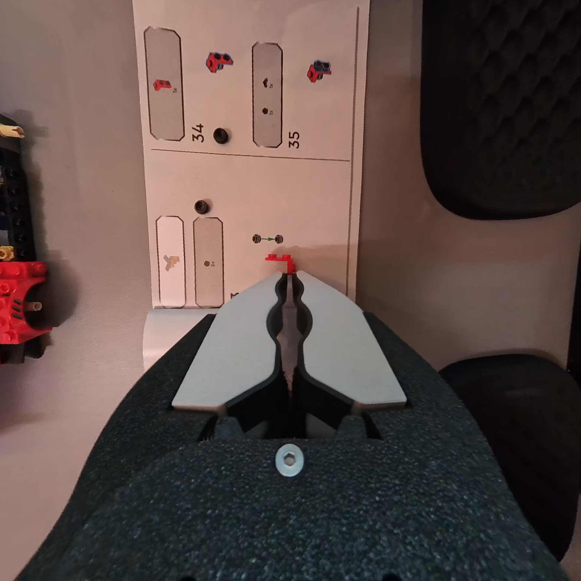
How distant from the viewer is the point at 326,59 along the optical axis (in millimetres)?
142

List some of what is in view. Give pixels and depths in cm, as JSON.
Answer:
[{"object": "red bracket", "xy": [284, 258], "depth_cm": 14.5}]

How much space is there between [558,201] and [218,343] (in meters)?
0.219

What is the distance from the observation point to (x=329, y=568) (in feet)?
0.122

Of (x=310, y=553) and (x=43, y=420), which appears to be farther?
(x=43, y=420)

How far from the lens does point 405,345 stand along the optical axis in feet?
0.265

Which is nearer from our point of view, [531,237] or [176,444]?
[176,444]

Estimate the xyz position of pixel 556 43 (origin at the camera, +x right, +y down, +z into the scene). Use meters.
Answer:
(0.150, -0.139, 0.137)

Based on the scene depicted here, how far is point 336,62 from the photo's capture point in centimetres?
14.3

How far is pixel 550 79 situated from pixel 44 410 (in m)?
0.357

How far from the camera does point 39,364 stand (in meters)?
0.146

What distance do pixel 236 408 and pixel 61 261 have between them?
14.8 centimetres

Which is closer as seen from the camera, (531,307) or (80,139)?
(80,139)

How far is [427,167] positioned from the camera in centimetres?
15.5

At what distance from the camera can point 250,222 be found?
0.488 ft

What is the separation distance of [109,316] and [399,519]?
0.550 feet

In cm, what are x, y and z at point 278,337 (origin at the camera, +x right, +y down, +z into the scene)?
(-0.8, 3.0, 15.7)

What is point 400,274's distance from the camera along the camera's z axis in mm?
166
